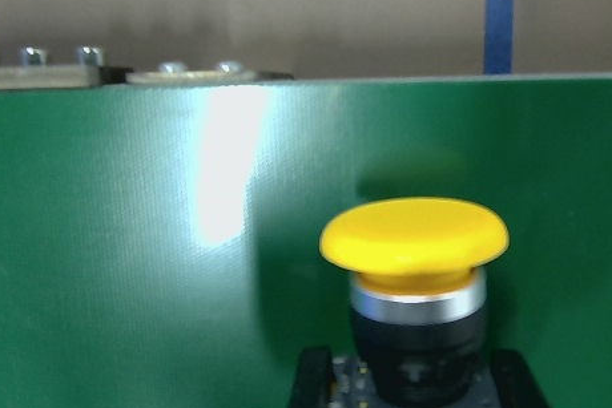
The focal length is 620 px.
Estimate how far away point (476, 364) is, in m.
0.140
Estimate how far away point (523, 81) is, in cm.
15.8
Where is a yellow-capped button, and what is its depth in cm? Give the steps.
Location: (409, 246)
Edges: (321, 246), (507, 246)
Span in the image = 507 - 321 = 186 px
True span ≈ 4.1 cm
Depth = focal length · true span / span in the image = 620 · 4.1 / 186 = 13.7 cm
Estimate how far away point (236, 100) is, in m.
0.158
